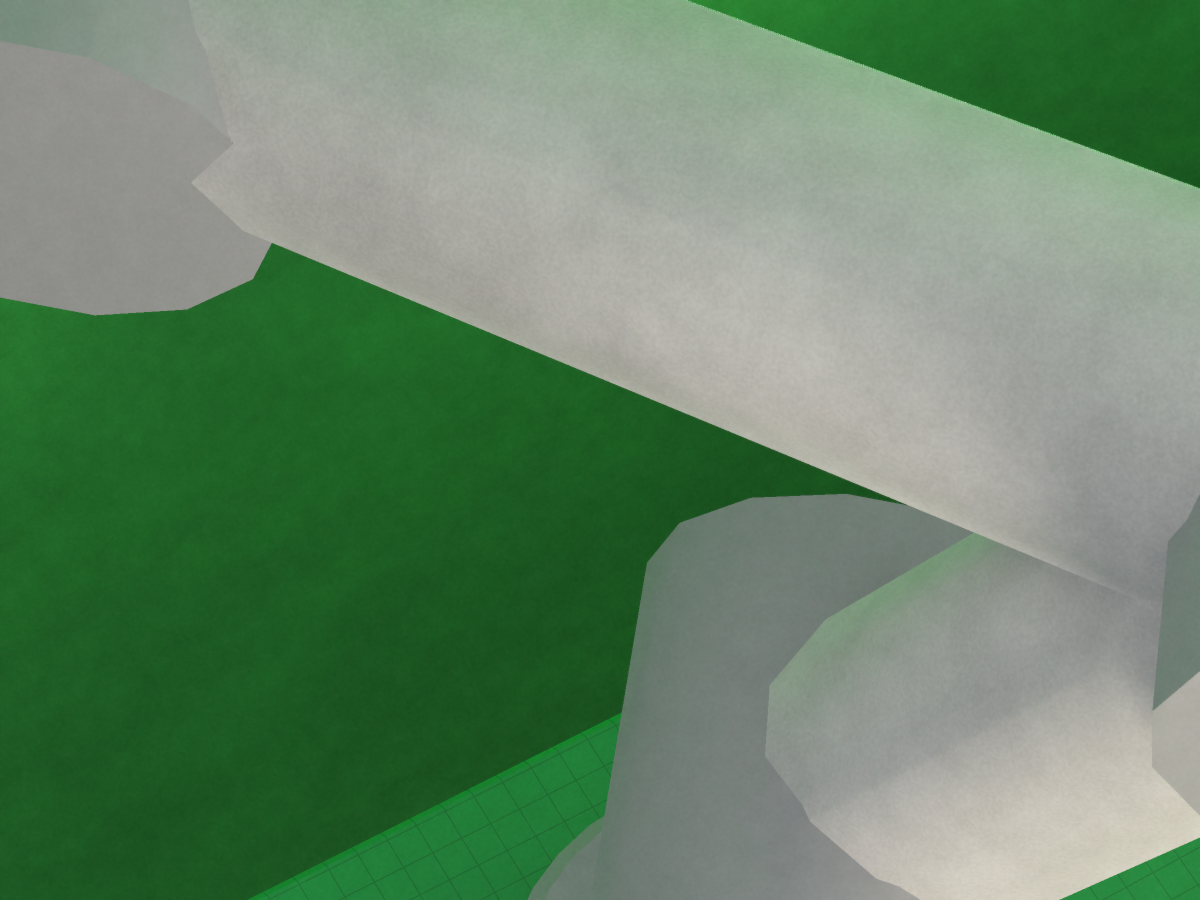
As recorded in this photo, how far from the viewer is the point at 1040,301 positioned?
2.131 ft

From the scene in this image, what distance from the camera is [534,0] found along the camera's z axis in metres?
0.70

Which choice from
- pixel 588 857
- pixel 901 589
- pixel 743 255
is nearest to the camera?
pixel 743 255

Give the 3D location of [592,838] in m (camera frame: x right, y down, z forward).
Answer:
(-0.002, 0.092, 0.915)

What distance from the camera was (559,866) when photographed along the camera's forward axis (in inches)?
35.93

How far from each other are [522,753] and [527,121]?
89.0 centimetres

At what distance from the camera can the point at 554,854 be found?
950 mm

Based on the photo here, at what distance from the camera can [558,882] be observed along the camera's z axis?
909mm

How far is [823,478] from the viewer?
4.876 ft

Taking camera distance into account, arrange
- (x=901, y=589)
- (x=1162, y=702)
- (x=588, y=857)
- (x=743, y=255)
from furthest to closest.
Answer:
1. (x=588, y=857)
2. (x=901, y=589)
3. (x=743, y=255)
4. (x=1162, y=702)

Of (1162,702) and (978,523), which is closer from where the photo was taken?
(1162,702)

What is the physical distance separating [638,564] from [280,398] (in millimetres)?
300

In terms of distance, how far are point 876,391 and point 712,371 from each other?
0.110ft

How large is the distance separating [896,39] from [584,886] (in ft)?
1.28

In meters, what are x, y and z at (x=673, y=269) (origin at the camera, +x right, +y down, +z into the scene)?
(0.013, -0.032, 0.676)

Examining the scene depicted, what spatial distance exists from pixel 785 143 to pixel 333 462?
0.58m

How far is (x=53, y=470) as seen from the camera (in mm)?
1143

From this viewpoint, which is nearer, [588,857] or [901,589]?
[901,589]

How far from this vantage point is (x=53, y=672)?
1.26m

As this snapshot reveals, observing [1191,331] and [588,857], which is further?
[588,857]

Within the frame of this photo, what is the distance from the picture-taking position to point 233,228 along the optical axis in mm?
739

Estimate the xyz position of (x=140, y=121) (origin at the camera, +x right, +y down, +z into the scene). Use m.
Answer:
(-0.084, -0.060, 0.712)

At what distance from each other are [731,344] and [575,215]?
36 mm
